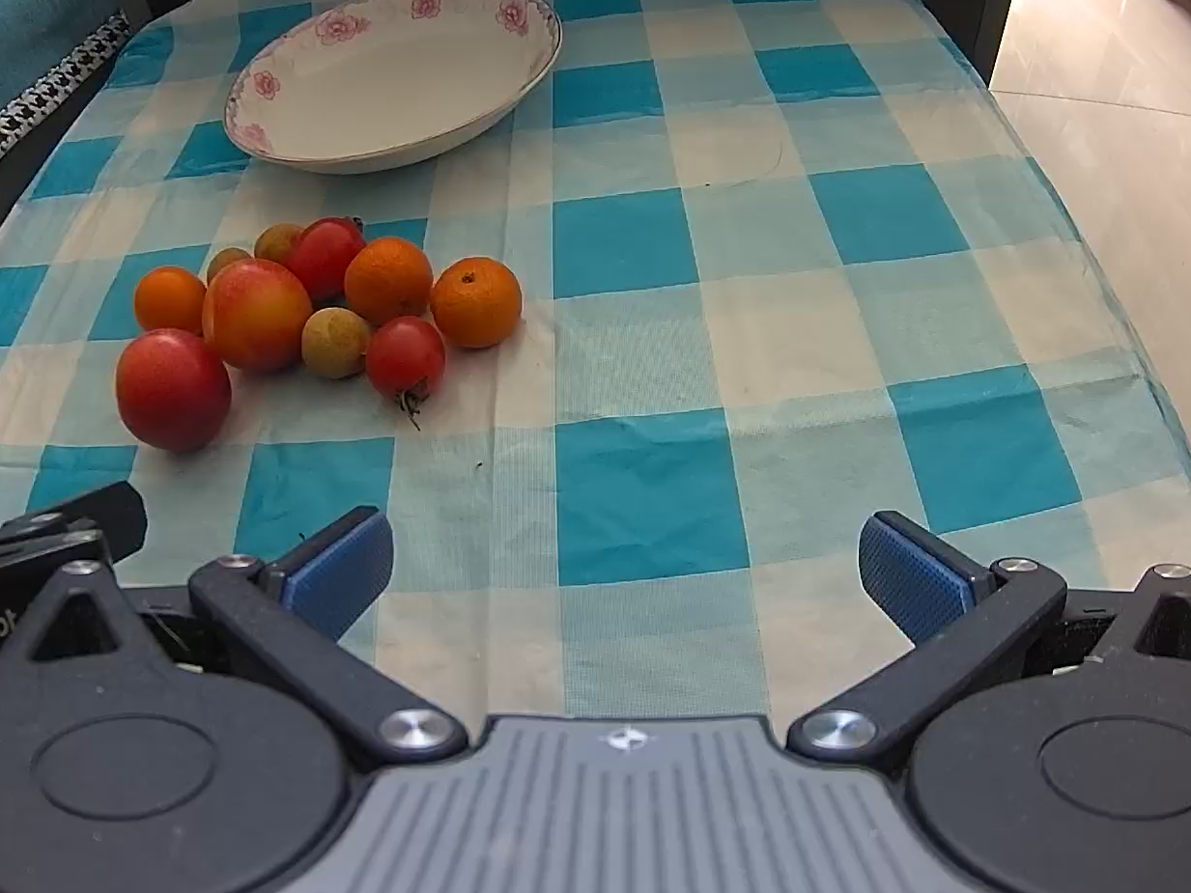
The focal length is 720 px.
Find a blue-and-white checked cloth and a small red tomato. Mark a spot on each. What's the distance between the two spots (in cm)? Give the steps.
Blue-and-white checked cloth: pixel (809, 291), depth ≈ 26.7 cm
Small red tomato: pixel (407, 355), depth ≈ 23.6 cm
Difference across the image ≈ 14.6 cm
Depth difference = 26.7 − 23.6 = 3.1 cm
Total distance = √(difference across the image² + depth difference²) = √(14.6² + 3.1²) = 14.9 cm
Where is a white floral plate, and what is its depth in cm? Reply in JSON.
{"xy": [396, 77], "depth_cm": 37.5}
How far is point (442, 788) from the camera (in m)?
0.049
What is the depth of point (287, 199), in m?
0.325
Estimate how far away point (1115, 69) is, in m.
0.922
